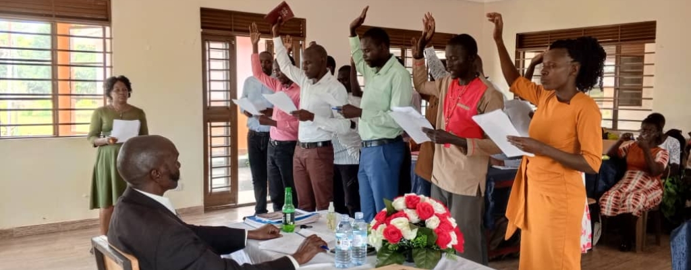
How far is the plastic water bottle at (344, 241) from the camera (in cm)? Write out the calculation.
Edge pixels: (343, 214), (342, 268)
Actual size ≈ 19.7 cm
Size in the image = √((343 - 342)² + (268 - 214)²) = 54 px
Focal length ≈ 580 px
Distance from the camera = focal length × actual size / size in the image = 580 × 19.7 / 54 = 211.6 cm
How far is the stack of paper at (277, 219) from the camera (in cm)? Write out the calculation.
Edge pixels: (243, 220), (319, 216)
Actual size ≈ 37.3 cm
Size in the image = √((319 - 243)² + (220 - 216)²) = 76 px
Distance from the camera = focal length × actual size / size in the image = 580 × 37.3 / 76 = 284.7 cm
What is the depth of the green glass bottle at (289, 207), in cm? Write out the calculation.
Edge pixels: (289, 186), (288, 232)
Actual size ≈ 21.1 cm
Size in the image = √((289 - 288)² + (232 - 186)²) = 46 px
Distance from the camera = focal length × actual size / size in the image = 580 × 21.1 / 46 = 266.0 cm
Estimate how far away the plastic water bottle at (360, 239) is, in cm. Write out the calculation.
Edge pixels: (360, 211), (359, 265)
Actual size ≈ 20.1 cm
Size in the image = √((360 - 359)² + (265 - 211)²) = 54 px
Distance from the camera = focal length × actual size / size in the image = 580 × 20.1 / 54 = 215.9 cm
